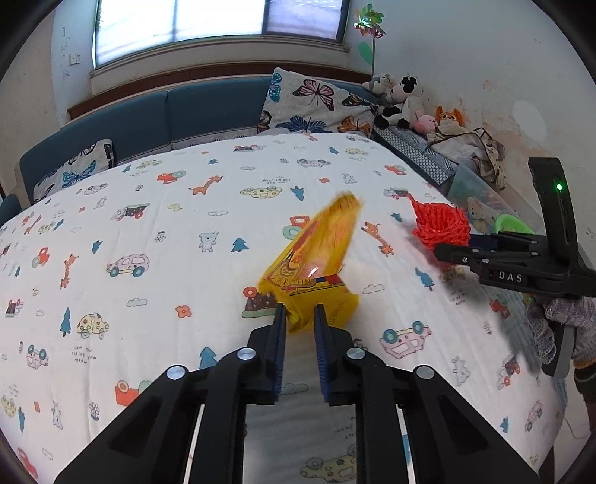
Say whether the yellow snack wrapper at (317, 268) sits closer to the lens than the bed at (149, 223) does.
yes

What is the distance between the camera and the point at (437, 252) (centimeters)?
The camera is 19.7 centimeters from the point at (437, 252).

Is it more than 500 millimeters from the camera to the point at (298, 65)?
yes

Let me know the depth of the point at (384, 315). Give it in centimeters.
Somewhere near 17.8 centimeters.

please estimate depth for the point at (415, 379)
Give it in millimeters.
61 millimeters.

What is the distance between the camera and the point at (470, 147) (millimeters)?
Roughly 726 millimeters.

